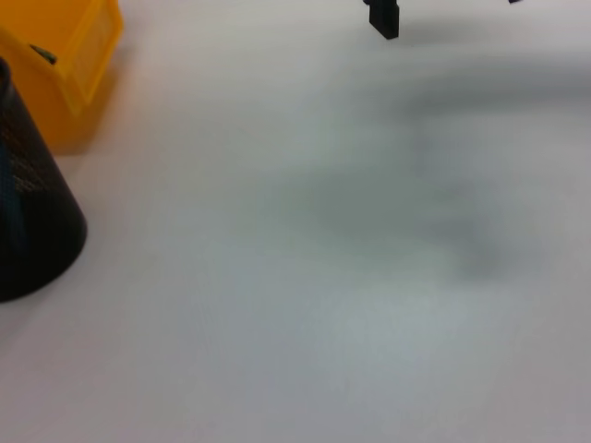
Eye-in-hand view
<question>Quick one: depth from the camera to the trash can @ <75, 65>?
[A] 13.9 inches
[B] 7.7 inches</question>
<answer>A</answer>
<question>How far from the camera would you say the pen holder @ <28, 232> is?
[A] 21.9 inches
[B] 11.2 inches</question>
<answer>B</answer>
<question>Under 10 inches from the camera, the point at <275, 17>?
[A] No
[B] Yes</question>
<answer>A</answer>
